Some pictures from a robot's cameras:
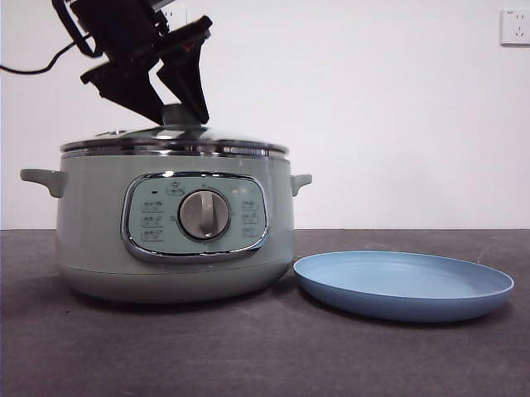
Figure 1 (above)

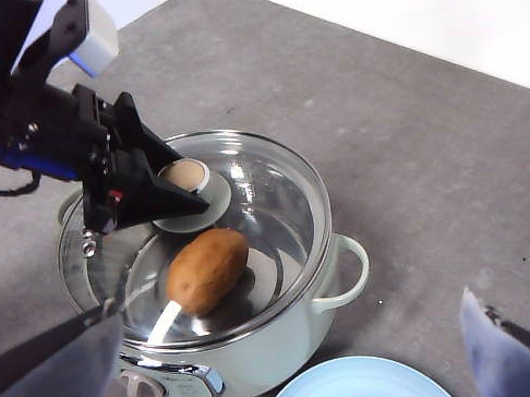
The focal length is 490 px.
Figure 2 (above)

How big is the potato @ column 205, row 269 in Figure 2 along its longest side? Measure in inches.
Approximately 3 inches.
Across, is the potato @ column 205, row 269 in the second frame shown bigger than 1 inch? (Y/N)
Y.
